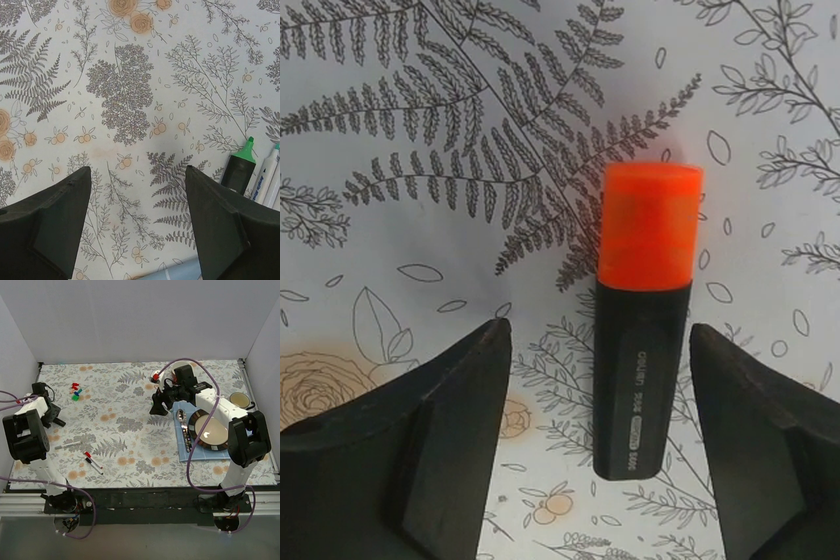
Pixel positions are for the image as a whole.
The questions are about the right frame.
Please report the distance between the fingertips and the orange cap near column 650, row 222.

1.5 inches.

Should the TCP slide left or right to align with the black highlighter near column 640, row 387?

For the black highlighter near column 640, row 387, it's right.

